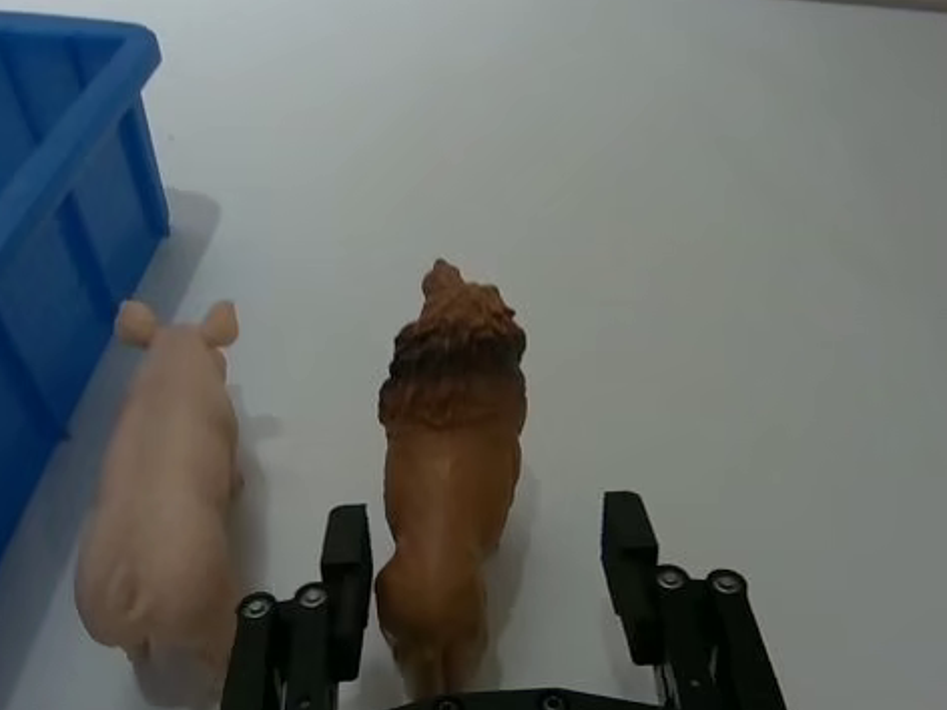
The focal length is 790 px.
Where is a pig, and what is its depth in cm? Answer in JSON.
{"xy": [157, 586], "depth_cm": 14.9}
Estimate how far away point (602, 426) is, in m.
0.244
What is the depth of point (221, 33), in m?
0.410
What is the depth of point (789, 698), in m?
0.188
